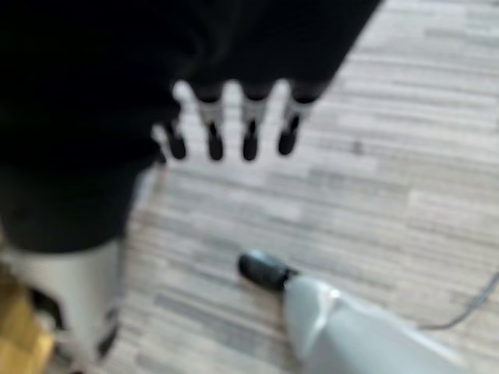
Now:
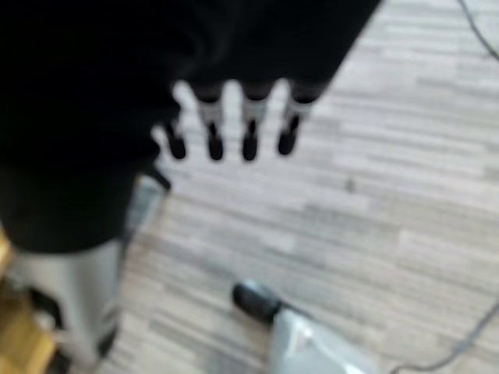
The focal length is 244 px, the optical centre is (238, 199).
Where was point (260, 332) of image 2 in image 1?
[270, 300]
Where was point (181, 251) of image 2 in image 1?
[182, 225]
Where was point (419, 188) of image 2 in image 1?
[430, 145]
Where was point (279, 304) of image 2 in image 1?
[287, 272]
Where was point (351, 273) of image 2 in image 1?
[360, 237]
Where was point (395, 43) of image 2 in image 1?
out of view
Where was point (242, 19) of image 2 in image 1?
on the gripper
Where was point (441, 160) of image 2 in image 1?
[452, 115]
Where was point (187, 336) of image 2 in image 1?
[195, 309]
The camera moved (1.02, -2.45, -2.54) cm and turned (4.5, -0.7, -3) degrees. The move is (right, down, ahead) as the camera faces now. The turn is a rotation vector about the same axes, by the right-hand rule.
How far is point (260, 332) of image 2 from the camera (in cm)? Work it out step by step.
Match in image 1: (270, 300)
Lens distortion: small
With the camera's turn undone = (270, 300) rotated by (-4.5, 0.7, 3) degrees = (268, 325)
Disparity in x = 268 - 260 = 8 px, too small to triangulate
Depth ≈ 46.7 cm
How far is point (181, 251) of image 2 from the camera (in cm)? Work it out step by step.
Match in image 1: (182, 225)
Lens distortion: small
With the camera's turn undone = (182, 225) rotated by (-4.5, 0.7, 3) degrees = (183, 242)
Disparity in y = 242 - 251 = -9 px, too small to triangulate
Depth ≈ 55.4 cm
